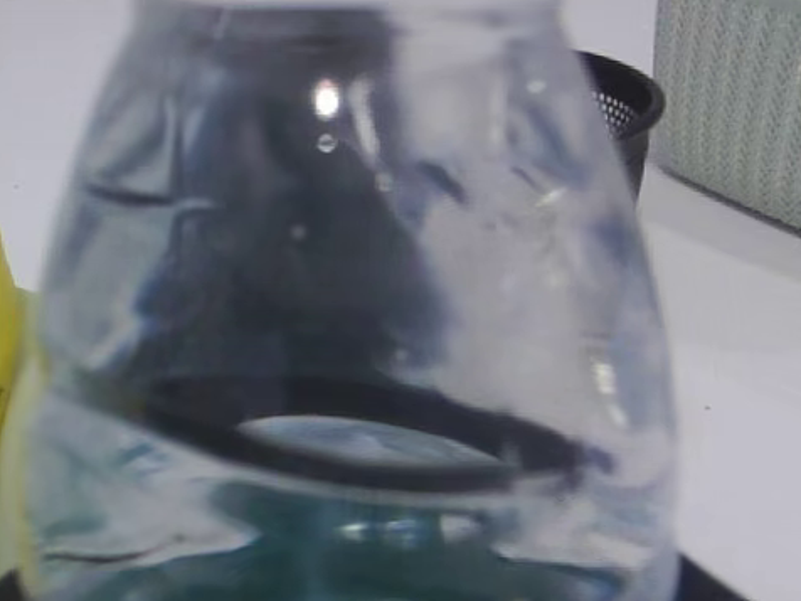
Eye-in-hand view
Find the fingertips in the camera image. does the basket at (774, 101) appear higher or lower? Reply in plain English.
In the camera image, the basket at (774, 101) appears higher than the fingertips.
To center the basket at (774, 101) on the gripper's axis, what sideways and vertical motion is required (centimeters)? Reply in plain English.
To line the gripper up with the basket at (774, 101) in its own frame, it should move 17.1 cm right and 3.8 cm up.
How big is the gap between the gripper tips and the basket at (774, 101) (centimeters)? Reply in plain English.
The gap from the gripper tips to the basket at (774, 101) is around 29.9 cm.
